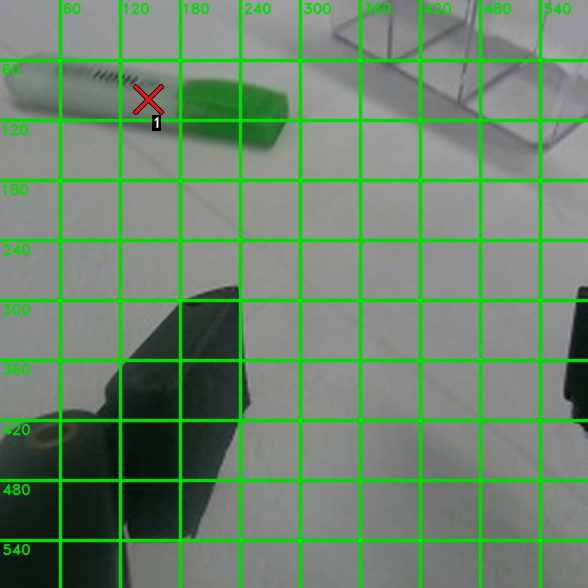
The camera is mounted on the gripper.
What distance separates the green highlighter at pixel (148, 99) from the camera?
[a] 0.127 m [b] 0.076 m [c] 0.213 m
[c]
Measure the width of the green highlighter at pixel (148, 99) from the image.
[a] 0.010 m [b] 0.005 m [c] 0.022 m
[c]
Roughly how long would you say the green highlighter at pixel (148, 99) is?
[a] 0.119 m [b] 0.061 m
[a]
